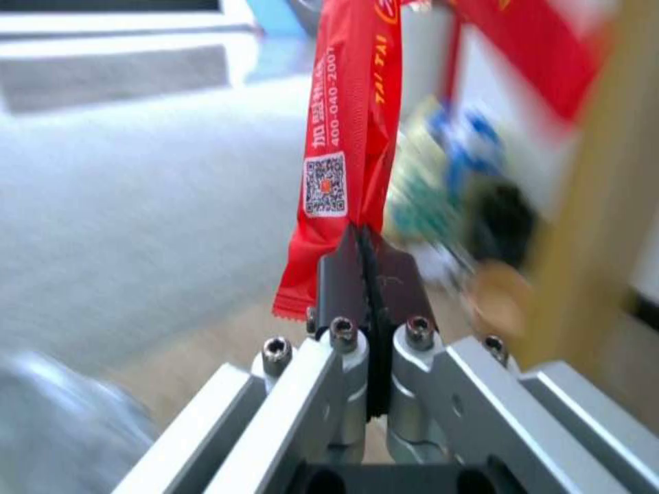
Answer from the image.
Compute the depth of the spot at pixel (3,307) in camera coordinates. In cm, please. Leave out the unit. 74.8
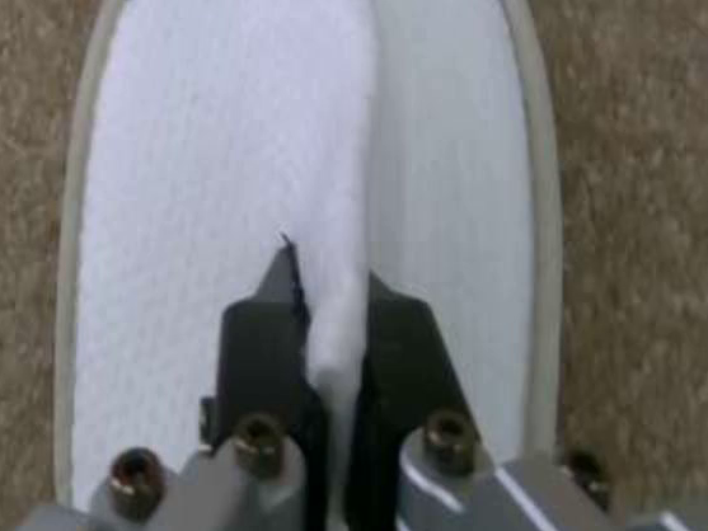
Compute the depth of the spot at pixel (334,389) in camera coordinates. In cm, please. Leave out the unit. 10.5
